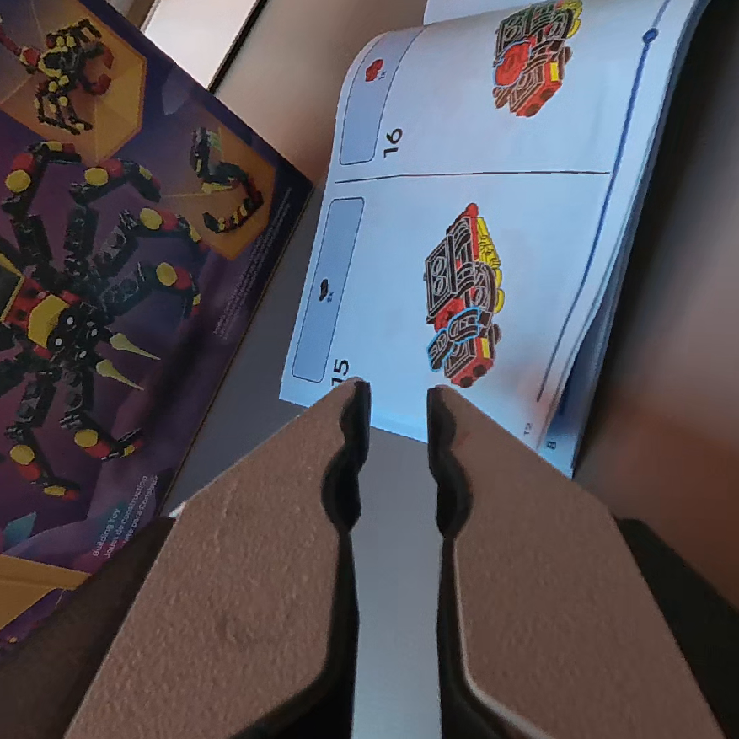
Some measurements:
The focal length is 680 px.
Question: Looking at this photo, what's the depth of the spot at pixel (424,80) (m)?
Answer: 0.196 m

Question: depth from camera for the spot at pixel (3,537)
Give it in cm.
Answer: 19.8 cm

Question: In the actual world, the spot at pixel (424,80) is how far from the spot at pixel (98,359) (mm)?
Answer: 122 mm

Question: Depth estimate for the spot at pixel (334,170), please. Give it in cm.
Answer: 21.7 cm

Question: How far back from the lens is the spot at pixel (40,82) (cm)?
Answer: 18.3 cm

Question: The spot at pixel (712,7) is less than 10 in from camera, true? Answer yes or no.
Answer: Yes

